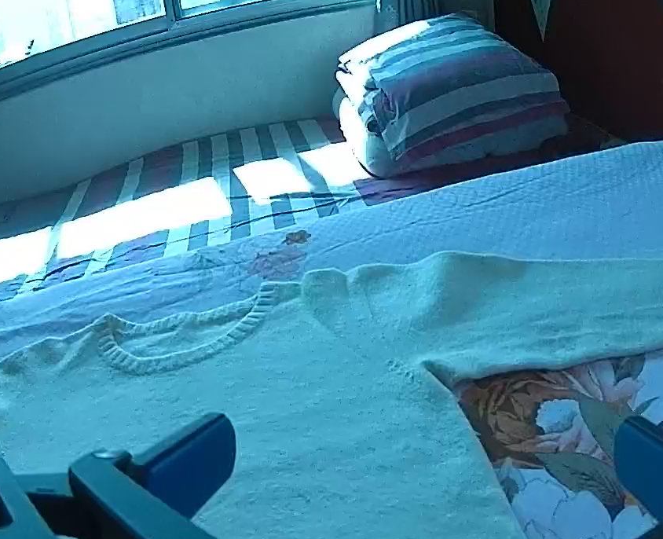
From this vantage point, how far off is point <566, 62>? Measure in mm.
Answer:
The depth is 1546 mm.
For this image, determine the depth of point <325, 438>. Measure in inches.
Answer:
I'd estimate 14.0 in.
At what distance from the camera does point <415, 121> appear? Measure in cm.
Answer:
Close to 134.7 cm.
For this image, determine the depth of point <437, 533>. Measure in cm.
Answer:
It's roughly 27.8 cm from the lens.
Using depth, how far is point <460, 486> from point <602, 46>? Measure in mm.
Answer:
1417 mm
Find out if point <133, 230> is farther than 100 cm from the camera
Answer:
Yep
